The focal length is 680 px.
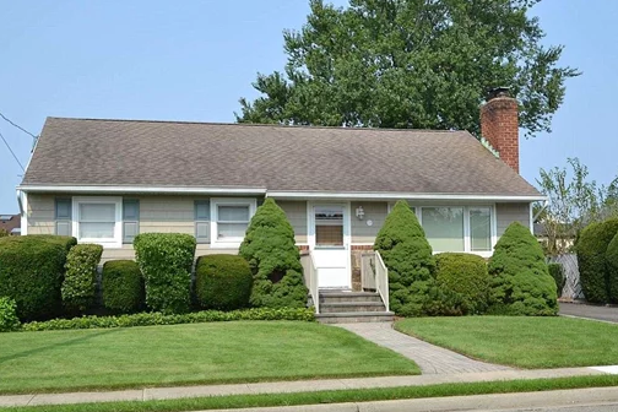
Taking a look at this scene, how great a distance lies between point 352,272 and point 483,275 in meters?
3.37

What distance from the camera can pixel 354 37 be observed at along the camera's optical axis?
129ft

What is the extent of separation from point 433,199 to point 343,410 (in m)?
11.2

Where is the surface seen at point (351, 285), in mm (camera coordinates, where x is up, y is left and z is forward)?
(-2074, -1107, 17827)

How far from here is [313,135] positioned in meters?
22.3

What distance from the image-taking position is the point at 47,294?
14174 millimetres

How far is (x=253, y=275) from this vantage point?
52.0 ft

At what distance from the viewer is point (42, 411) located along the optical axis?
292 inches

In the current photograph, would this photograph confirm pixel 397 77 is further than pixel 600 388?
Yes

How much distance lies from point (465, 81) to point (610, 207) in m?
9.84

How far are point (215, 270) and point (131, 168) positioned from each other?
417 cm

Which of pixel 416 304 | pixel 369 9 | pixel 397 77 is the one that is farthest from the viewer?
pixel 369 9

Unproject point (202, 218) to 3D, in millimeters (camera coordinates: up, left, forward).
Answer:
(-330, 2706, 17370)

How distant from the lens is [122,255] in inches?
653

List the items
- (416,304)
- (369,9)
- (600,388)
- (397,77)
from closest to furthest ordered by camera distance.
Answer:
(600,388) < (416,304) < (397,77) < (369,9)

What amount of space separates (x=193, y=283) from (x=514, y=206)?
939 centimetres

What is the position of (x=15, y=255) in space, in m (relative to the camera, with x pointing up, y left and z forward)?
(-1.02, 6.04, 13.96)

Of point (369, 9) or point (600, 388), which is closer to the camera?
point (600, 388)

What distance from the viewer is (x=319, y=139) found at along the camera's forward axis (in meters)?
22.0

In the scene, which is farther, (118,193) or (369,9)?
(369,9)

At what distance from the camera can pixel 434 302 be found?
16.3 meters

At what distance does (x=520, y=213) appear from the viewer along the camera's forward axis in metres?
19.4

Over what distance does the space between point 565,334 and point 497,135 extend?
10067 mm
